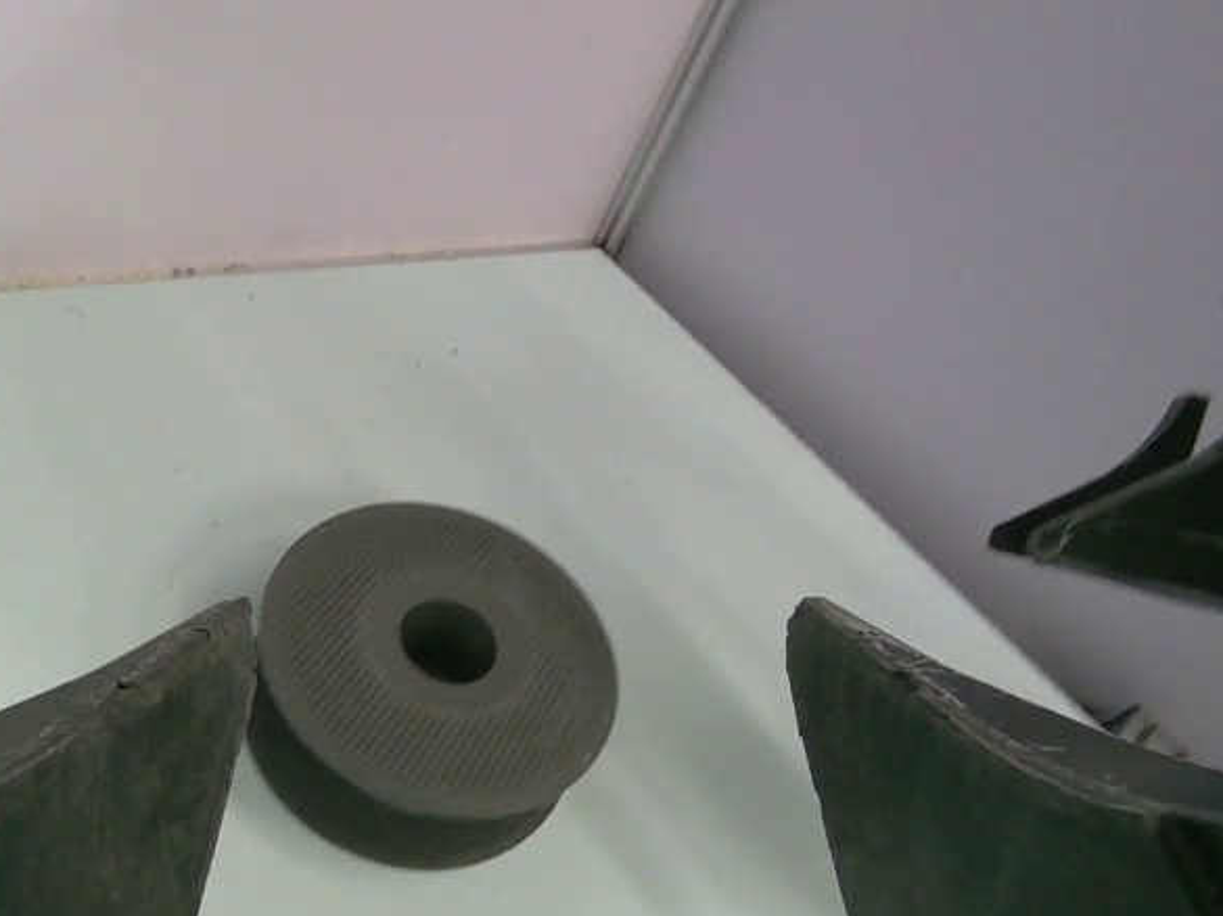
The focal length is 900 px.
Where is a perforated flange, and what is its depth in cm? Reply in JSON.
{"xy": [435, 710], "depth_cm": 45.1}
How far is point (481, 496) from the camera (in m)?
0.671
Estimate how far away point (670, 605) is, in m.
0.667
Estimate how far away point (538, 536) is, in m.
0.665
